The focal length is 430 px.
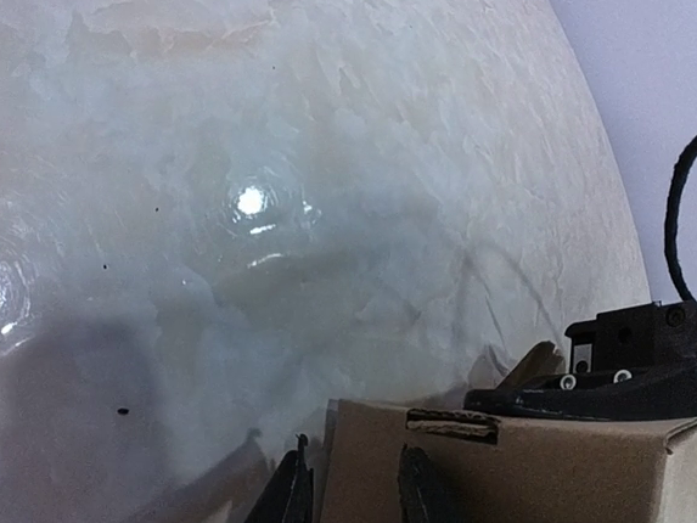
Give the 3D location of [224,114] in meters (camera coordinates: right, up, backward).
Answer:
(-0.041, 0.048, -0.132)

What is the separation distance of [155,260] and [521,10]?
1.518 ft

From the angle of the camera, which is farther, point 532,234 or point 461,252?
point 532,234

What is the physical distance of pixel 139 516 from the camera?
9.1 centimetres

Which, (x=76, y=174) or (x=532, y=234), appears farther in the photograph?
(x=532, y=234)

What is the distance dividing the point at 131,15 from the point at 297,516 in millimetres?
148

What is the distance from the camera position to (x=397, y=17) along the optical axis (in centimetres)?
21.3

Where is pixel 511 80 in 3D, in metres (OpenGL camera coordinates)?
(0.130, 0.143, -0.305)

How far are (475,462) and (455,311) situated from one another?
114mm

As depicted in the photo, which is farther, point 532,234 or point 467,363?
point 532,234

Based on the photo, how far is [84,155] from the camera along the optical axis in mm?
100

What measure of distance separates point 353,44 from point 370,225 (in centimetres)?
8.8

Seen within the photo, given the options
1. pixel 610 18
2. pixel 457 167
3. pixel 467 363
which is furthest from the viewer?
pixel 610 18

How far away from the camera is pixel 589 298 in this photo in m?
0.33

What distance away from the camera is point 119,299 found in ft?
0.33

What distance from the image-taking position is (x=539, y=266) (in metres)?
0.27

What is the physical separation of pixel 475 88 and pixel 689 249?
54.8 centimetres

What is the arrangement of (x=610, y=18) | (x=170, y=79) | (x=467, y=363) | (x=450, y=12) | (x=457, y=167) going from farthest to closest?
(x=610, y=18)
(x=450, y=12)
(x=457, y=167)
(x=467, y=363)
(x=170, y=79)

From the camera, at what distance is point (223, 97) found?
5.22 inches

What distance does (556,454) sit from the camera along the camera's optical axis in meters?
0.07

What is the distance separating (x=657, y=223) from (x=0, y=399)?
764mm

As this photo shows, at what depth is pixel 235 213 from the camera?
0.424 ft

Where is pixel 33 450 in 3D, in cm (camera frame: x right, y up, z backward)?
(-7.6, -4.6, -7.8)
